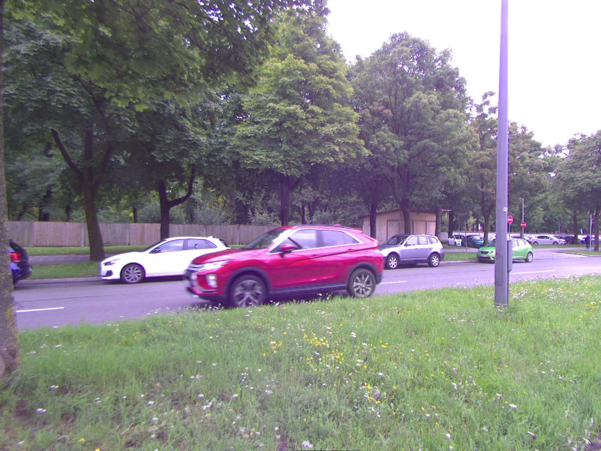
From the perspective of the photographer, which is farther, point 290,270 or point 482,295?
point 290,270

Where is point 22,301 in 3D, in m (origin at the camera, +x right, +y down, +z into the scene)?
(-5.78, 1.52, 8.16)

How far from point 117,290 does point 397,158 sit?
47.2ft

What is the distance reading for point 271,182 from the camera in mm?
27778

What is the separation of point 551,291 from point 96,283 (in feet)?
40.0

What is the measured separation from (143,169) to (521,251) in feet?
72.6

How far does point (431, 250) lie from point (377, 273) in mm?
11253

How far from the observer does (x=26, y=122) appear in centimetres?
1097

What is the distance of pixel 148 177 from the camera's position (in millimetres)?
21321

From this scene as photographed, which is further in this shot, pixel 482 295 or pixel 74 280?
pixel 74 280

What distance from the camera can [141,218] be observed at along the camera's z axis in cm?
3272

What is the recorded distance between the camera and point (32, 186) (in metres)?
30.5

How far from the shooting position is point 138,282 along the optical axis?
11822 millimetres

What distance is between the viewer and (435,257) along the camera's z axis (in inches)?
725

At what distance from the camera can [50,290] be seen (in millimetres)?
9874

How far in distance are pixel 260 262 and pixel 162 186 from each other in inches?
689

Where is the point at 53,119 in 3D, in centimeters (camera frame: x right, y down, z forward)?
(-702, -292, 1114)

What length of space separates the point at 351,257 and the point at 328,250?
55 cm

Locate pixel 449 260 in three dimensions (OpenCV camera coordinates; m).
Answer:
(8.77, 1.97, 21.16)

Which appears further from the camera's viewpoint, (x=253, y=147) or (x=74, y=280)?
(x=253, y=147)

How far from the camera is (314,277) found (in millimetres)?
7733

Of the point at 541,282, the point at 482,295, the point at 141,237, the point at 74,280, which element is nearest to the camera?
the point at 482,295

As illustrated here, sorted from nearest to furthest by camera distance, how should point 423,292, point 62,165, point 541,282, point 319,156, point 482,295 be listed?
point 482,295 < point 423,292 < point 541,282 < point 319,156 < point 62,165
